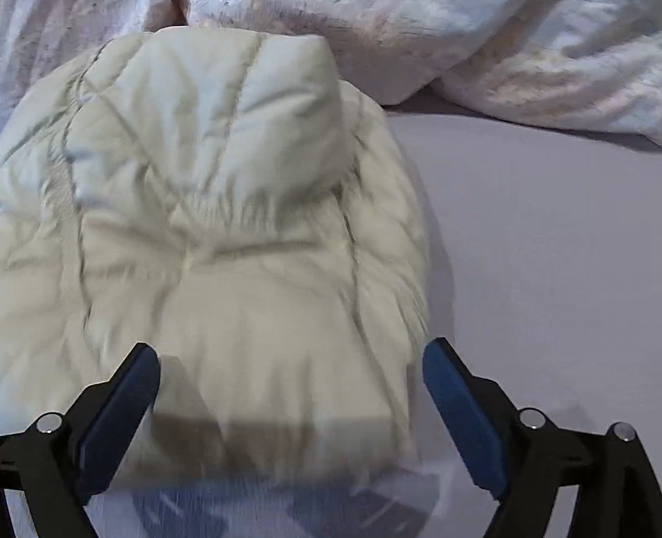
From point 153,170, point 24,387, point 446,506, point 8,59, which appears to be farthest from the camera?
point 8,59

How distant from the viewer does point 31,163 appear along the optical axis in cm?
13.6

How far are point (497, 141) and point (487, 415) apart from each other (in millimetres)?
278

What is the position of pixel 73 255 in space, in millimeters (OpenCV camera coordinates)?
(-105, -4, 123)

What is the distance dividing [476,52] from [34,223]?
1.093 feet

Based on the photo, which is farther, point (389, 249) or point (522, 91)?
point (522, 91)

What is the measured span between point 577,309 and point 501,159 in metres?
0.139

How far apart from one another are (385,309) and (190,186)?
0.091m

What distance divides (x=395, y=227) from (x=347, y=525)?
0.163 meters

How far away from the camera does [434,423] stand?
0.194m

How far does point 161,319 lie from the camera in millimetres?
122

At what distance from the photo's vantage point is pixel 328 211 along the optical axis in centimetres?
15.7

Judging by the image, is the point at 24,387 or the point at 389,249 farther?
the point at 389,249

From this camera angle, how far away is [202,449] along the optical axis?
10.5 centimetres

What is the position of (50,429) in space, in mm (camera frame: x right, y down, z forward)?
(-61, 38, 58)

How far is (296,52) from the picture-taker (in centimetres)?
14.2

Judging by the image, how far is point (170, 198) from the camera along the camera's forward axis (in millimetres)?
140

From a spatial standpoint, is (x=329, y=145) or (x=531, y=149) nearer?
(x=329, y=145)

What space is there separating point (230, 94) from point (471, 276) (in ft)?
0.605

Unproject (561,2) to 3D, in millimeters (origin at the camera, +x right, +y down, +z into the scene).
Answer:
(205, -216, 200)

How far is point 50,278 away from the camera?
11.6 centimetres

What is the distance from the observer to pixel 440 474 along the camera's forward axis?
0.589 ft

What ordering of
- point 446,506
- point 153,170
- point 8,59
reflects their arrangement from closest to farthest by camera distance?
1. point 153,170
2. point 446,506
3. point 8,59
